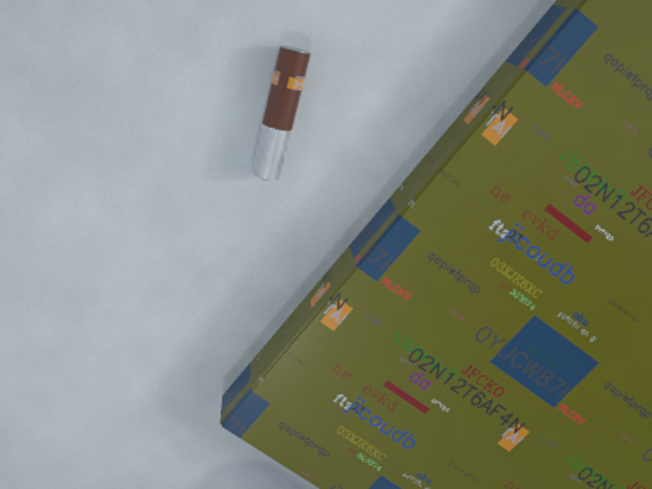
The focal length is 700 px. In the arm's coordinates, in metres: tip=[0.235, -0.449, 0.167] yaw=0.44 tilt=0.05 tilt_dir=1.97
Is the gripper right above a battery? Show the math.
Battery: at (280, 113)
Going straight down, the gripper lands at: (291, 158)
Offset right in the image ≈ -0.004 m
Offset up in the image ≈ 0.017 m
Image right, in the arm's axes = (cos(yaw), sin(yaw)) = (cos(0.44), sin(0.44)) = (0.905, 0.426)
Image up, in the arm's axes = (-sin(yaw), cos(yaw)) = (-0.426, 0.905)
Move = offset right · image right + offset up · image up = -0.004 · (0.905, 0.426) + 0.017 · (-0.426, 0.905) = (-0.011, 0.014) m
Target = tip + move = (0.235, -0.449) + (-0.011, 0.014) = (0.224, -0.435) m
Distance to move = √((-0.011)² + 0.014²) = 0.018 m
Lined up (within 0.02 m)? 0.018 < 0.02, so yes
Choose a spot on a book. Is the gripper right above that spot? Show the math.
Book: at (495, 310)
Going straight down, the gripper lands at: (291, 158)
Offset right in the image ≈ 0.071 m
Offset up in the image ≈ -0.049 m
Image right, in the arm's axes = (cos(yaw), sin(yaw)) = (cos(0.44), sin(0.44)) = (0.905, 0.426)
Image up, in the arm's axes = (-sin(yaw), cos(yaw)) = (-0.426, 0.905)
Move = offset right · image right + offset up · image up = 0.071 · (0.905, 0.426) + (-0.049) · (-0.426, 0.905) = (0.085, -0.014) m
Target = tip + move = (0.235, -0.449) + (0.085, -0.014) = (0.320, -0.463) m
Distance to move = √(0.085² + (-0.014)²) = 0.086 m
Lined up (within 0.02 m)? 0.086 ≥ 0.02, so no
